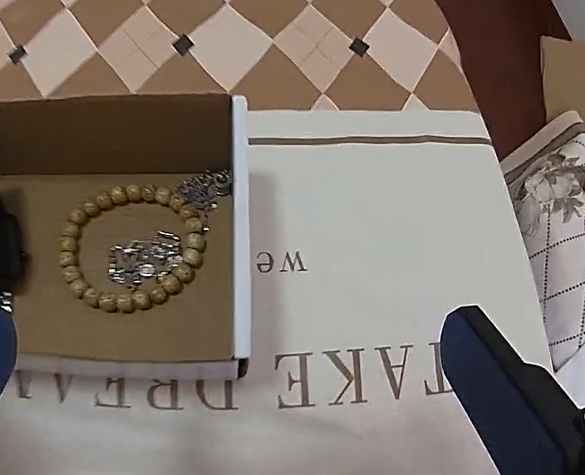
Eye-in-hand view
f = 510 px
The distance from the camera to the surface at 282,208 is 11.2 in.
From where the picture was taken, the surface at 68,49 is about 12.2 in away.
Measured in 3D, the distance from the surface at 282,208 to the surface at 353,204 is 1.6 in.
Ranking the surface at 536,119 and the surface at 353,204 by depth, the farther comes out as the surface at 536,119.
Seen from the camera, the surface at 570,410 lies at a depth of 3.0 in.
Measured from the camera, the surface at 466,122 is 12.6 in away.
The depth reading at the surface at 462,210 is 11.7 in.
